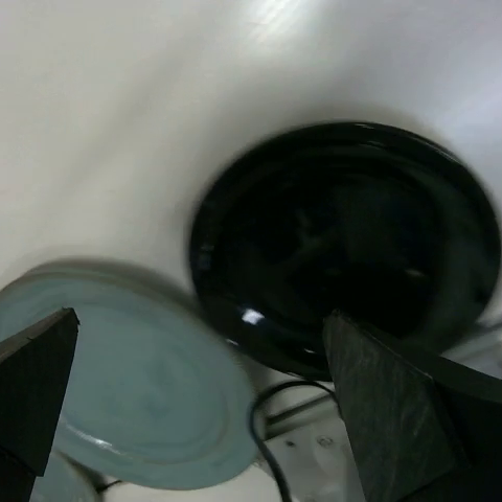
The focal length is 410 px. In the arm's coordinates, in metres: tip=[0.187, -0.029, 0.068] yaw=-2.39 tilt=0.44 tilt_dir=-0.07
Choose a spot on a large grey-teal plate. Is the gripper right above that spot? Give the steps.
Large grey-teal plate: at (159, 396)
Where the gripper would land: (244, 227)
Gap right in the image ≈ -0.058 m
Gap up in the image ≈ -0.153 m
Image right, in the arm's axes = (cos(yaw), sin(yaw)) = (cos(-2.39), sin(-2.39)) = (-0.731, -0.683)
Image up, in the arm's axes = (-sin(yaw), cos(yaw)) = (0.683, -0.731)
Move = gap right × image right + gap up × image up = -0.058 × (-0.731, -0.683) + (-0.153) × (0.683, -0.731) = (-0.062, 0.151) m
New position = tip + move = (0.187, -0.029) + (-0.062, 0.151) = (0.125, 0.122) m
Distance to move = √((-0.062)² + 0.151²) = 0.163 m
Lined up (within 0.02 m)? 0.163 ≥ 0.02, so no
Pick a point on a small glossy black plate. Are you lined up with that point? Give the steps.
Small glossy black plate: at (359, 219)
Where the gripper would land: (244, 227)
Gap right in the image ≈ 0.053 m
Gap up in the image ≈ 0.012 m
Image right, in the arm's axes = (cos(yaw), sin(yaw)) = (cos(-2.39), sin(-2.39)) = (-0.731, -0.683)
Image up, in the arm's axes = (-sin(yaw), cos(yaw)) = (0.683, -0.731)
Move = gap right × image right + gap up × image up = 0.053 × (-0.731, -0.683) + 0.012 × (0.683, -0.731) = (-0.031, -0.045) m
New position = tip + move = (0.187, -0.029) + (-0.031, -0.045) = (0.156, -0.074) m
Distance to move = √((-0.031)² + (-0.045)²) = 0.055 m
Lined up (within 0.02 m)? 0.055 ≥ 0.02, so no
